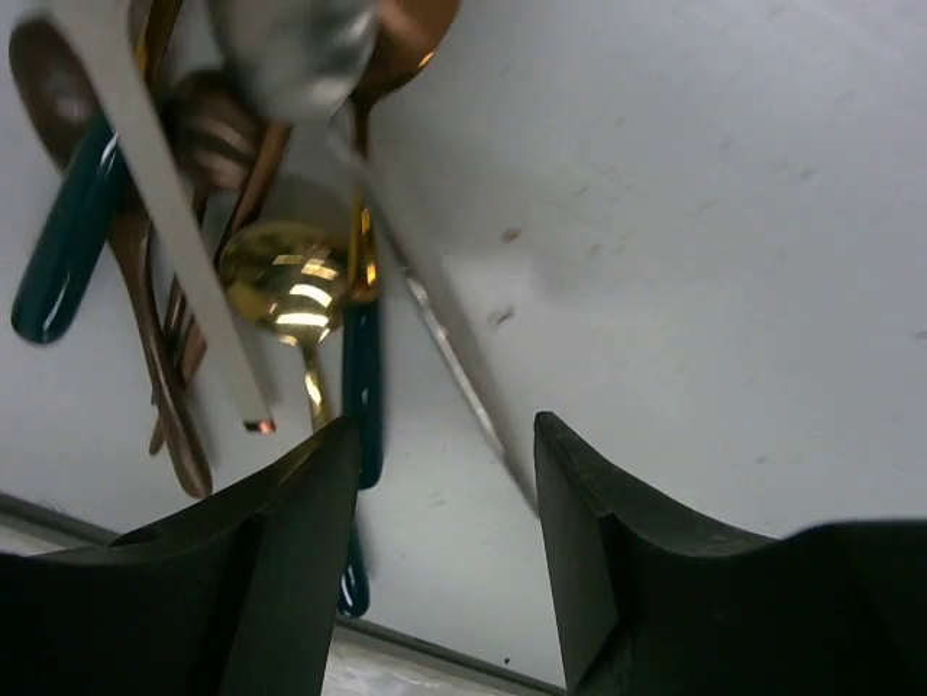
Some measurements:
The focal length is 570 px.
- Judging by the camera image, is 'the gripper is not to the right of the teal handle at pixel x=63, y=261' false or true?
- false
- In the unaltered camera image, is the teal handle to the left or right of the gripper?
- left
